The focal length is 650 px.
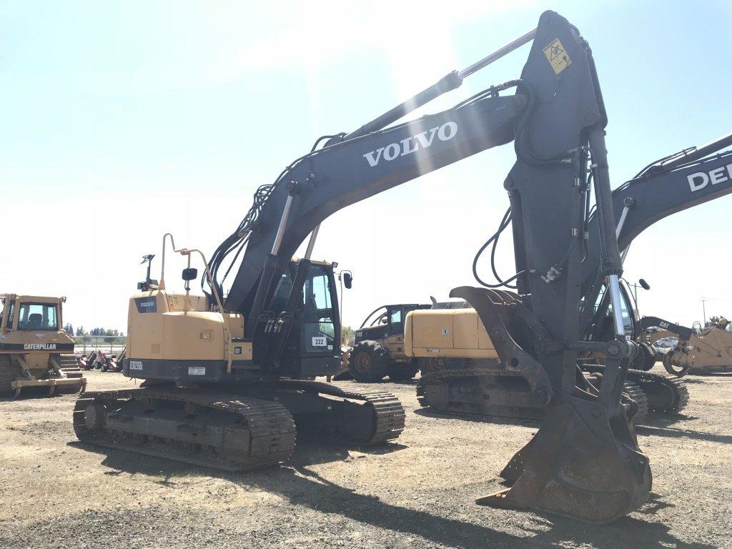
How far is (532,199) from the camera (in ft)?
21.9

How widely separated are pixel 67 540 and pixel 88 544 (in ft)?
0.76

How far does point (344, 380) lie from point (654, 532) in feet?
59.0

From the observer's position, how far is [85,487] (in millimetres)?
7340

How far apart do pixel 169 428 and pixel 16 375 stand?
34.3 feet

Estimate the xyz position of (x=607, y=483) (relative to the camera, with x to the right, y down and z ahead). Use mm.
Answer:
(2006, 1738, 5445)

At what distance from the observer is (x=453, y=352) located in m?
14.2

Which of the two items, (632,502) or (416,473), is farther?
(416,473)

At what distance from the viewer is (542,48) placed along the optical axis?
271 inches

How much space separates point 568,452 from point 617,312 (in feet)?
4.21

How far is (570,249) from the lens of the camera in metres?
6.26

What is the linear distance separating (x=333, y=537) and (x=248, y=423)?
2.69 metres

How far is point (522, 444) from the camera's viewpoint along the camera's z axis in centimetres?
981

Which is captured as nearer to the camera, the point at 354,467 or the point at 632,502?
the point at 632,502

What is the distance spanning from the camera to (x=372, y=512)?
626 centimetres

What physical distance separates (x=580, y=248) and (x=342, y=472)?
403 cm

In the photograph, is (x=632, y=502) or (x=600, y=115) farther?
(x=600, y=115)

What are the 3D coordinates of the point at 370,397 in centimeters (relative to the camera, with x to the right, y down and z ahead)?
(7, 184, 980)

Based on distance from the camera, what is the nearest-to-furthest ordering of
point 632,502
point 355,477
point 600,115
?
point 632,502 → point 600,115 → point 355,477

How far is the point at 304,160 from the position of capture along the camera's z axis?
9.05 metres

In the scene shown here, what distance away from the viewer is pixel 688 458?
8.93 meters

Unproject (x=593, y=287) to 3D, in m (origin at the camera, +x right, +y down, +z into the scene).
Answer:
(2.22, 0.12, 6.39)

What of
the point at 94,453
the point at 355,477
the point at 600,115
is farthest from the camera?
the point at 94,453
